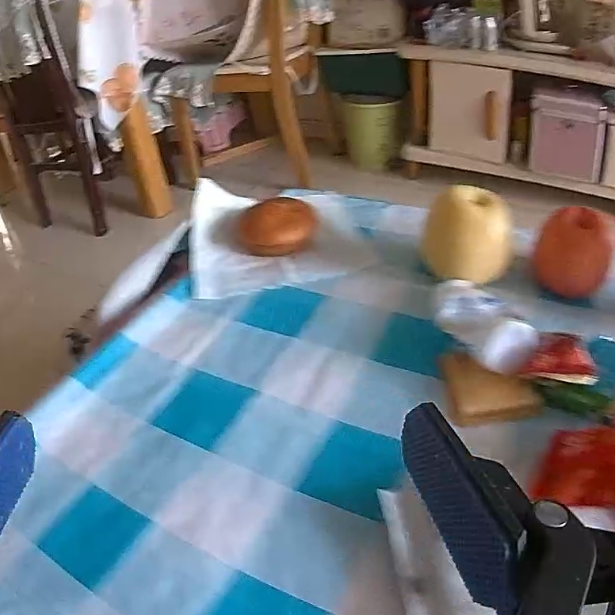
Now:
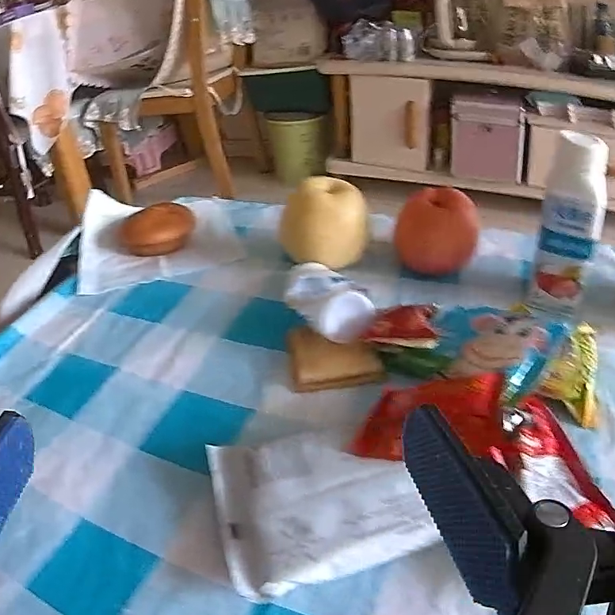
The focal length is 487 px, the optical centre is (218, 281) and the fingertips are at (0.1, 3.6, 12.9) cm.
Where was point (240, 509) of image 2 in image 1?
[423, 562]
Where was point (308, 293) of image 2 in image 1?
[463, 316]
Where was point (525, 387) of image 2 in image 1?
out of view
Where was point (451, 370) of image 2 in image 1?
[610, 411]
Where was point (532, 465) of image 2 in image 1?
out of view
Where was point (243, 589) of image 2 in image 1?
out of view
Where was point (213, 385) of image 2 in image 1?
[369, 415]
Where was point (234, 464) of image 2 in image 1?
[413, 512]
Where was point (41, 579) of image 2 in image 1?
out of view
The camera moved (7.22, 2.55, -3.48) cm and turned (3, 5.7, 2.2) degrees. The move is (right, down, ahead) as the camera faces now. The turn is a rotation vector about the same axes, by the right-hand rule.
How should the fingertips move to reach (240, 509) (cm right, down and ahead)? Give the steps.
In image 1: (423, 562)
Lens distortion: too large to triangulate
Depth by eye ≈ 22.1 cm
Right of the camera ≈ 1.1 cm
Down from the camera ≈ 11.3 cm
From the fingertips = (right, down, depth) - fingertips = (1.1, 11.3, 22.1) - (0.1, 3.6, 12.9) = (1.0, 7.7, 9.2) cm
If I closed now, would that point be between the fingertips? no
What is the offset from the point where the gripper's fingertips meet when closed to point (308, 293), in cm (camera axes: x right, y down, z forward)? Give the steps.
In image 1: (463, 316)
Lens distortion: too large to triangulate
Depth by eye ≈ 34.7 cm
Right of the camera = (x - centre x) * depth / focal length = (308 - 218) * 34.7 / 487 = 6.4 cm
Down from the camera = (y - centre y) * depth / focal length = (293 - 281) * 34.7 / 487 = 0.9 cm
From the fingertips = (right, down, depth) - fingertips = (6.4, 0.9, 34.7) - (0.1, 3.6, 12.9) = (6.3, -2.7, 21.8) cm
If I closed now, would that point be between the fingertips? no
